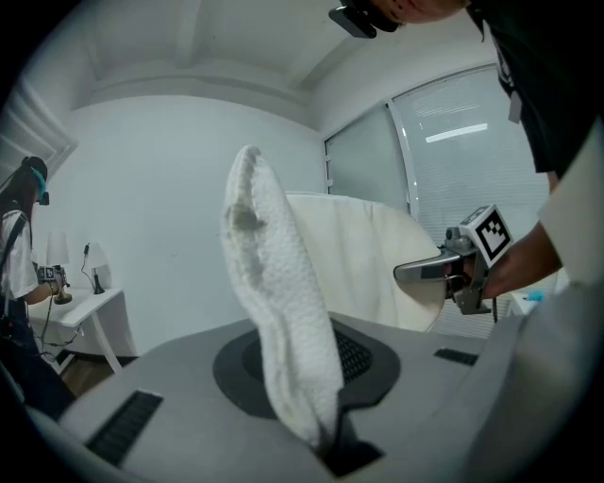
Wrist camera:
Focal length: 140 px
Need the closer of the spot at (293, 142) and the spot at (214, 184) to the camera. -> The spot at (214, 184).
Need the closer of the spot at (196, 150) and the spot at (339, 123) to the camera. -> The spot at (196, 150).
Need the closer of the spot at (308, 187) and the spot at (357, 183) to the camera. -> The spot at (357, 183).
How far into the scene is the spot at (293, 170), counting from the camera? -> 1.46m.
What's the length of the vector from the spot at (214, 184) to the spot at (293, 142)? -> 1.01m.
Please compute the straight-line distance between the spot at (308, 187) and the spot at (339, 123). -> 0.91m.
